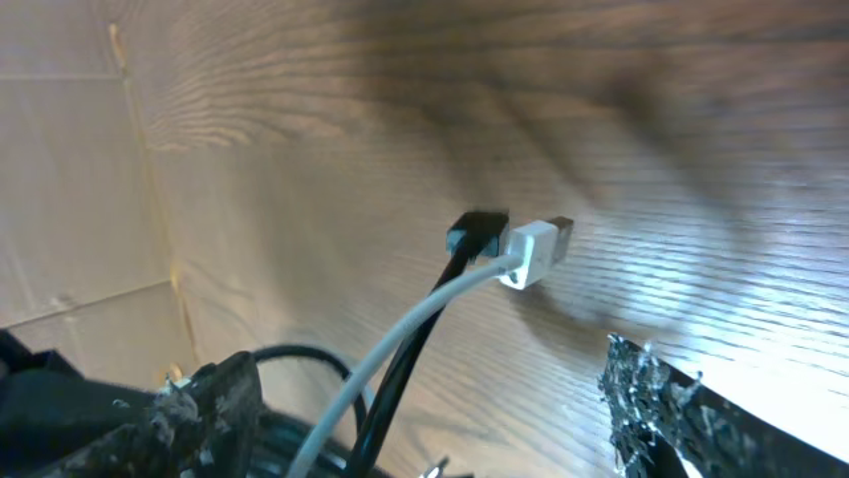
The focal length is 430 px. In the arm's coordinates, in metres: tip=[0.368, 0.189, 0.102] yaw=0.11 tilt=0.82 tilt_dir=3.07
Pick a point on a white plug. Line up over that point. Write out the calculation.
White plug: at (537, 240)
Where the gripper would land: (631, 269)
Offset right in the picture ≈ -0.023 m
Offset up in the picture ≈ 0.014 m
Picture right, in the arm's axes = (cos(yaw), sin(yaw)) = (cos(0.11), sin(0.11)) = (0.994, 0.110)
Picture up, in the arm's axes = (-sin(yaw), cos(yaw)) = (-0.110, 0.994)
Move = offset right · picture right + offset up · picture up = -0.023 · (0.994, 0.110) + 0.014 · (-0.110, 0.994) = (-0.024, 0.011) m
New position = tip + move = (0.368, 0.189) + (-0.024, 0.011) = (0.344, 0.200) m
Length of the move = √((-0.024)² + 0.011²) = 0.026 m
Lined up before the move (within 0.02 m)? 0.026 ≥ 0.02, so no
